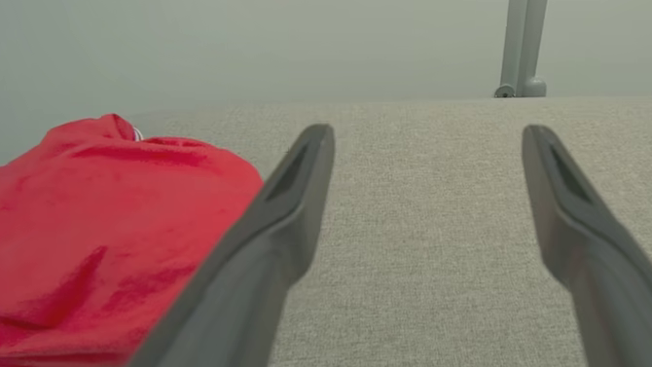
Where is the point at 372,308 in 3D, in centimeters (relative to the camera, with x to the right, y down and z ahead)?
(2.7, 6.9, 27.7)

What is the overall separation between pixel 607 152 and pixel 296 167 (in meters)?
0.36

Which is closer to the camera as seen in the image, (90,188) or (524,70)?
(90,188)

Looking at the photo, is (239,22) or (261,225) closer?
(261,225)

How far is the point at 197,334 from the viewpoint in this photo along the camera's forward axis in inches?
2.63

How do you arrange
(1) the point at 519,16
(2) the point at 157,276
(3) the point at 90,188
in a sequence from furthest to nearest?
(1) the point at 519,16
(3) the point at 90,188
(2) the point at 157,276

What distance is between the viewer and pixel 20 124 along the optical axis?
2.865 feet

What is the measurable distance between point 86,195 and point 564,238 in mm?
300

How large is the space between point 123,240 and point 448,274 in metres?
0.18

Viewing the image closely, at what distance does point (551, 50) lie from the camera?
741mm

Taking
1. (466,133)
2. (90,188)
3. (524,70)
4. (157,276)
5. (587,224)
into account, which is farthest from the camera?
(524,70)

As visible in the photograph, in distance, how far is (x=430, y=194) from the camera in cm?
34.4

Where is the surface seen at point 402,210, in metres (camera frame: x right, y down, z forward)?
(0.054, 0.019, 0.333)

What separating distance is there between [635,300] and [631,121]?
436 mm

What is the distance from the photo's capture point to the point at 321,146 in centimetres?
9.8

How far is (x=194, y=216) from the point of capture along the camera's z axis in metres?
0.28

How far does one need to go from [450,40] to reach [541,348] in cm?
58.8

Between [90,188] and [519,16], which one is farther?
[519,16]

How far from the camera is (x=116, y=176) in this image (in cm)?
32.9

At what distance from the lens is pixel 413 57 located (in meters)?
0.75

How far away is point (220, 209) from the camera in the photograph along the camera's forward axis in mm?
283

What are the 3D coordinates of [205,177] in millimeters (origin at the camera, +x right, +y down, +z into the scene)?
(-75, -5, 326)

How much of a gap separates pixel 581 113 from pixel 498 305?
10.36 inches
